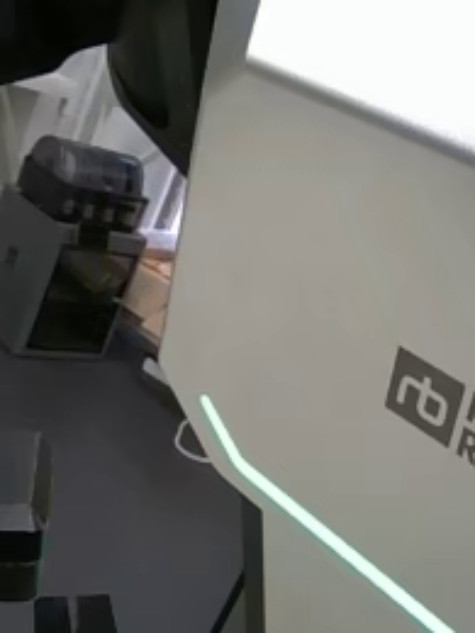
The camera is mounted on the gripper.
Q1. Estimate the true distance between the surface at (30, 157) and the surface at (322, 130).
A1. 3443 millimetres

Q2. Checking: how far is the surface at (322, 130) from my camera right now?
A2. 203 millimetres

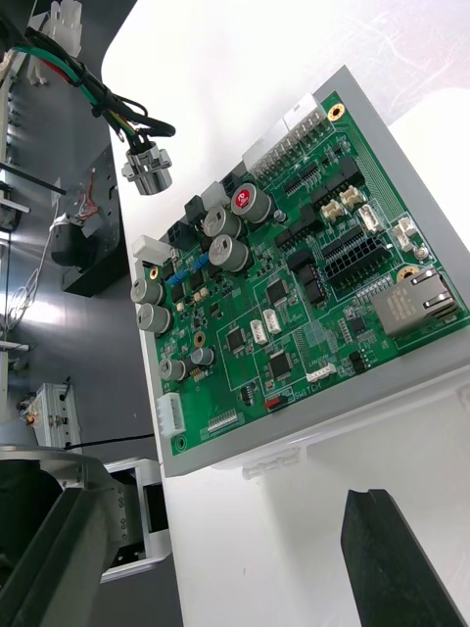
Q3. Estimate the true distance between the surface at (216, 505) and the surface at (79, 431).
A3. 1860 millimetres

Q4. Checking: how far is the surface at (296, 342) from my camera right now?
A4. 184 millimetres

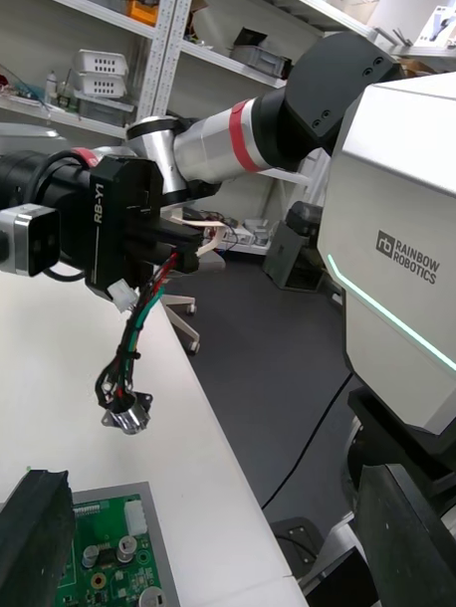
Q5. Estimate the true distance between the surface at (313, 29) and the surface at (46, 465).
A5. 3579 millimetres

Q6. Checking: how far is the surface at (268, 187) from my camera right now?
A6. 3936 millimetres

